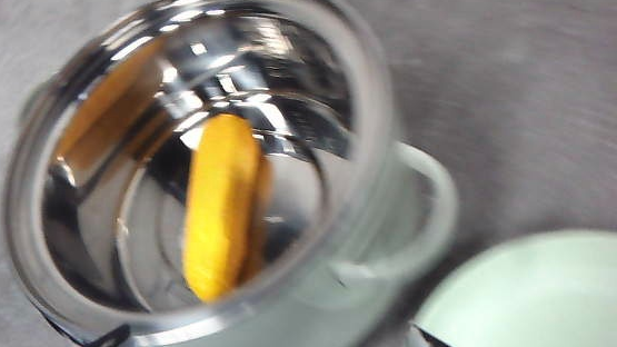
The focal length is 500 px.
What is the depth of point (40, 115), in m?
0.323
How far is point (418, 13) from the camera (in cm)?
43.9
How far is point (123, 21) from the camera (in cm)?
32.8
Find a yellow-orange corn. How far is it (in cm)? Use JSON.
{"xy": [217, 210], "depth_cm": 31.7}
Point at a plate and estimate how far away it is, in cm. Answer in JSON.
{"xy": [527, 344], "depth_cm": 29.7}
